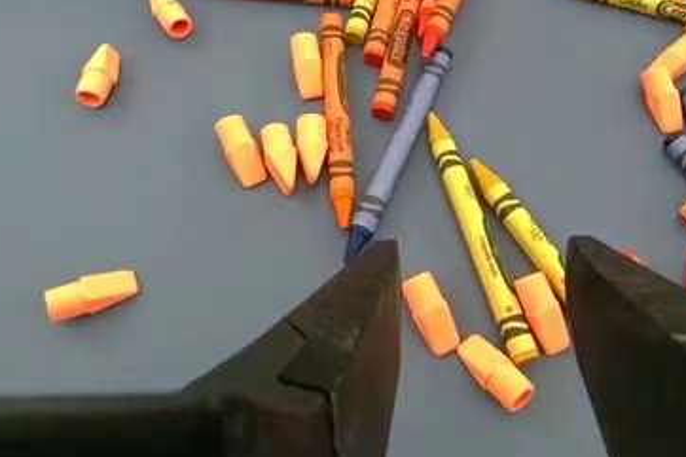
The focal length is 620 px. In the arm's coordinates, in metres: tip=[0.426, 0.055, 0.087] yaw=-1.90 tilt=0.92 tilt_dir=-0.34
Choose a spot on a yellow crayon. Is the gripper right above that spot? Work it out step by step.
Yellow crayon: at (503, 302)
Where the gripper would land: (455, 390)
Offset right in the image ≈ 0.015 m
Offset up in the image ≈ 0.025 m
Image right, in the arm's axes = (cos(yaw), sin(yaw)) = (cos(-1.90), sin(-1.90)) = (-0.323, -0.946)
Image up, in the arm's axes = (-sin(yaw), cos(yaw)) = (0.946, -0.323)
Move = offset right × image right + offset up × image up = 0.015 × (-0.323, -0.946) + 0.025 × (0.946, -0.323) = (0.019, -0.022) m
Target = tip + move = (0.426, 0.055) + (0.019, -0.022) = (0.445, 0.033) m
Distance to move = √(0.019² + (-0.022)²) = 0.029 m
Lined up (within 0.02 m)? 0.029 ≥ 0.02, so no
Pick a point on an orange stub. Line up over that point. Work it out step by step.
Orange stub: at (103, 69)
Where the gripper would land: (455, 390)
Offset right in the image ≈ -0.129 m
Offset up in the image ≈ 0.110 m
Image right, in the arm's axes = (cos(yaw), sin(yaw)) = (cos(-1.90), sin(-1.90)) = (-0.323, -0.946)
Image up, in the arm's axes = (-sin(yaw), cos(yaw)) = (0.946, -0.323)
Move = offset right × image right + offset up × image up = -0.129 × (-0.323, -0.946) + 0.110 × (0.946, -0.323) = (0.146, 0.087) m
Target = tip + move = (0.426, 0.055) + (0.146, 0.087) = (0.572, 0.142) m
Distance to move = √(0.146² + 0.087²) = 0.170 m
Already lined up (within 0.02 m)? 0.170 ≥ 0.02, so no
